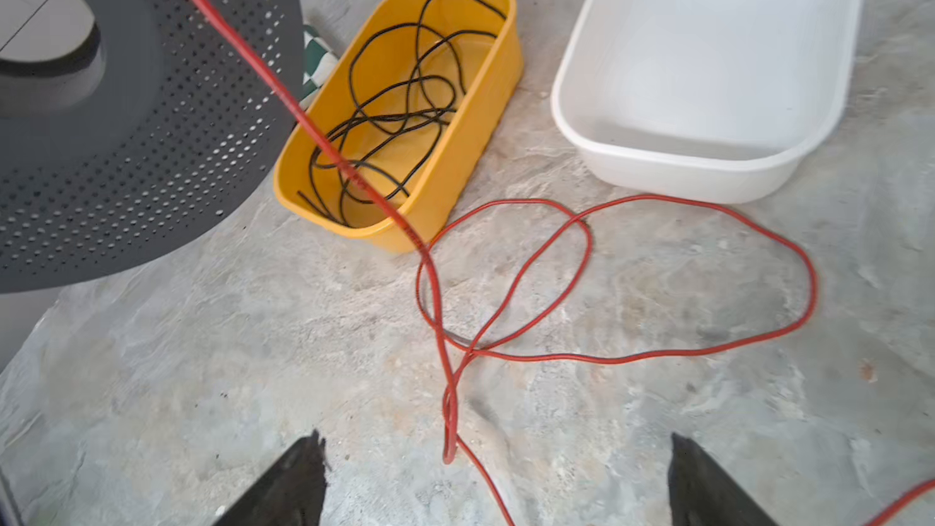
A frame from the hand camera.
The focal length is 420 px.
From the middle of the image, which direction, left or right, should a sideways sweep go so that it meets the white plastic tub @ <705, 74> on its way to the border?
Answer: Right.
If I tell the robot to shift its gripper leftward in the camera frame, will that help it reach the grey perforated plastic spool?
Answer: Yes.
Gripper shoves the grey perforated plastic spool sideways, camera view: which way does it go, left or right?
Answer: Left.
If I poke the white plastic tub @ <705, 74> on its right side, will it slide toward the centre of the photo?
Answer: Yes.
